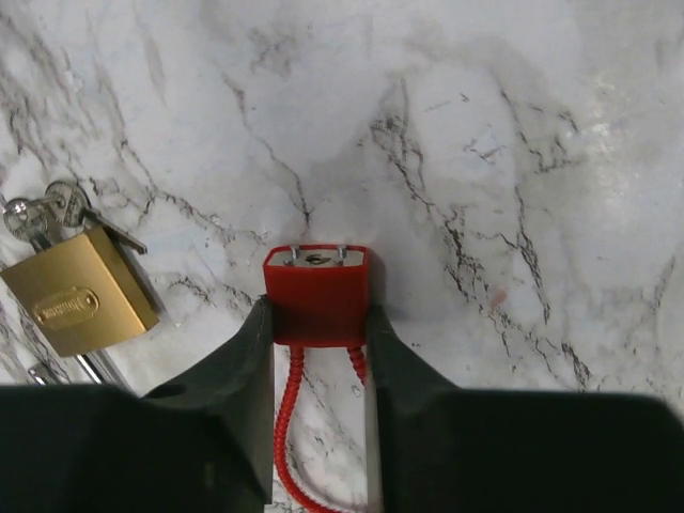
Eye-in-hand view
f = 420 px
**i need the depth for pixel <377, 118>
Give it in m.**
0.126m

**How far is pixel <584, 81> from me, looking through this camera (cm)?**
11.0cm

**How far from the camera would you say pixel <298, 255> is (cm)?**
14.1cm

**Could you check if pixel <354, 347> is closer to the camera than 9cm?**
nope

